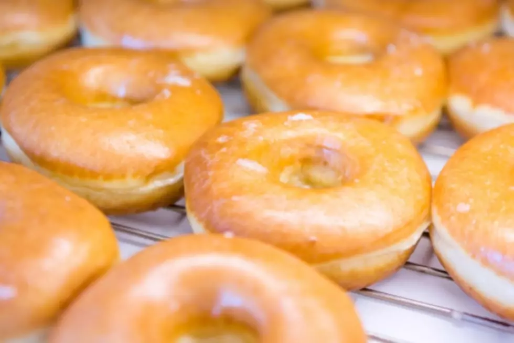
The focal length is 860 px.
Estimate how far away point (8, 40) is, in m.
0.435
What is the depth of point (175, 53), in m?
0.427
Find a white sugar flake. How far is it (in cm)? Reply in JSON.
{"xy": [252, 165], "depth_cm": 33.2}
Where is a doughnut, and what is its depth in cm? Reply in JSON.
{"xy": [314, 191], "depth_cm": 31.9}
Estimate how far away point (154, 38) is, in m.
0.427
